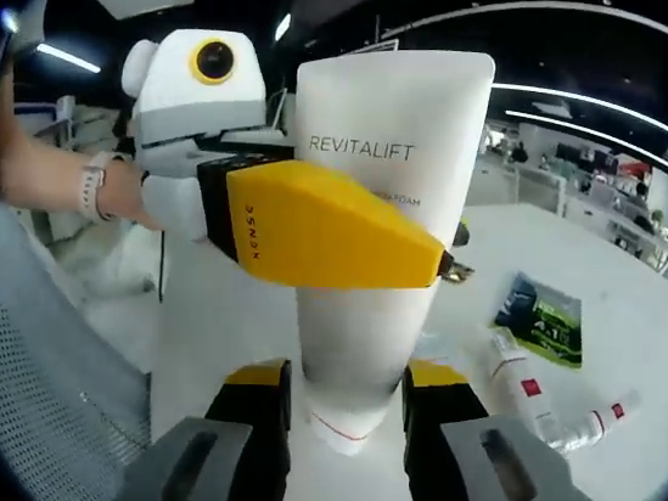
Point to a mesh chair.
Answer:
(34, 358)

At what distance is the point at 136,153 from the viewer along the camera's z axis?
96mm

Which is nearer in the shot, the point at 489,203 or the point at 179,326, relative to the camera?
the point at 179,326

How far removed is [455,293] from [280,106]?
1.287 m

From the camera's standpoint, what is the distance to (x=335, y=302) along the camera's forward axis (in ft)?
0.239

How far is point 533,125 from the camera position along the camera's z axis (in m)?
3.548

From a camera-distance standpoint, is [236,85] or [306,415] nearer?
[236,85]

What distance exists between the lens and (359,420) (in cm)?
10.0

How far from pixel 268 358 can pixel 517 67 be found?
4959 millimetres

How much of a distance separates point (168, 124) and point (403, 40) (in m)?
4.866

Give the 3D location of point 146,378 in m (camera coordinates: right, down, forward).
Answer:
(-0.154, 0.104, 0.149)

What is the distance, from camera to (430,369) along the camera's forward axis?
0.094m

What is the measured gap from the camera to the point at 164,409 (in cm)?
12.9

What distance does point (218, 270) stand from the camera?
305 millimetres

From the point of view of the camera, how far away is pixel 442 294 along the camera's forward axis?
276 mm

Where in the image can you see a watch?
[94,187]

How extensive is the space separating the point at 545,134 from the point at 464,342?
18.729ft

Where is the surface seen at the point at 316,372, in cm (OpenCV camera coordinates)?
(-0.7, 4.8, 9.3)

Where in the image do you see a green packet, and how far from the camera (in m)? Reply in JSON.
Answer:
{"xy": [543, 315], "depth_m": 0.222}

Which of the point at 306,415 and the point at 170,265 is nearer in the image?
the point at 306,415

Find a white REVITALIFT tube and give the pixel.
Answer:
(387, 114)
